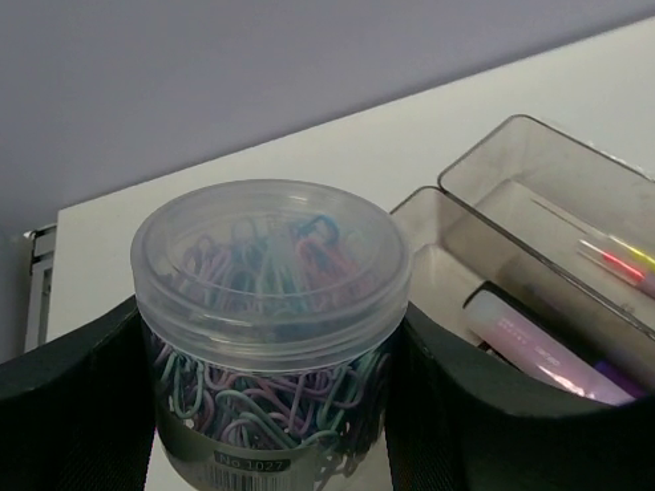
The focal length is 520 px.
- estimated depth of point (x=327, y=296) (centimeters): 10.0
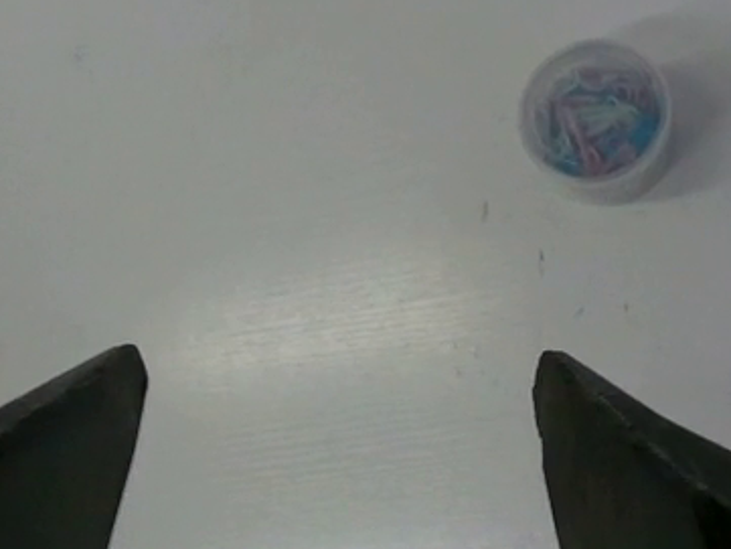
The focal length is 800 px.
- estimated depth of point (x=329, y=270) (centimeters): 41.3
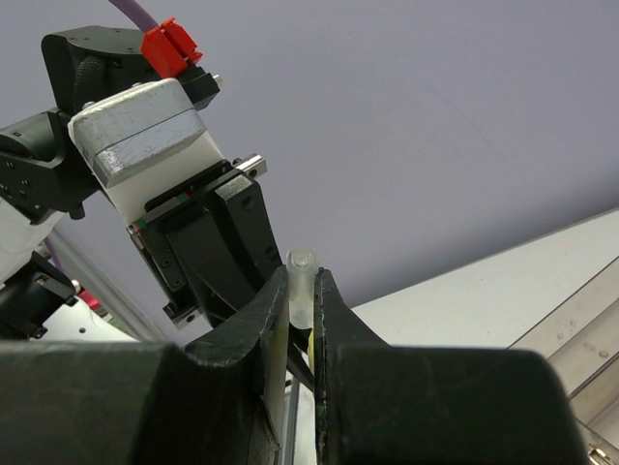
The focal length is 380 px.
- estimated depth of point (x=331, y=342) (centimeters): 7.8
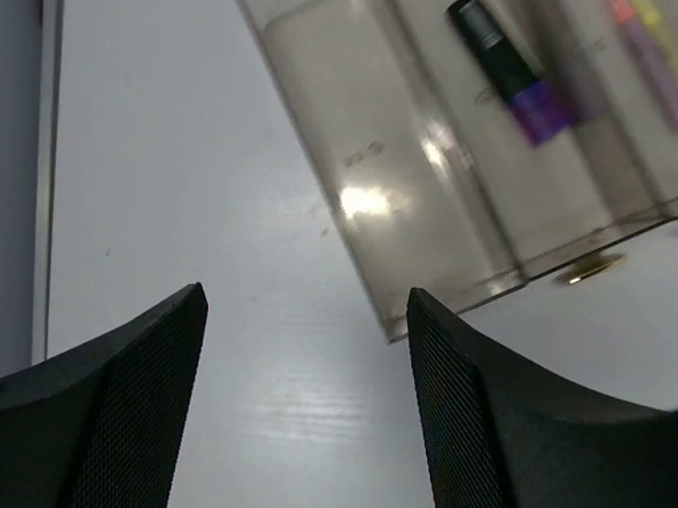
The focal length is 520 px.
- estimated depth of point (x=292, y=13) (centimeters): 34.9
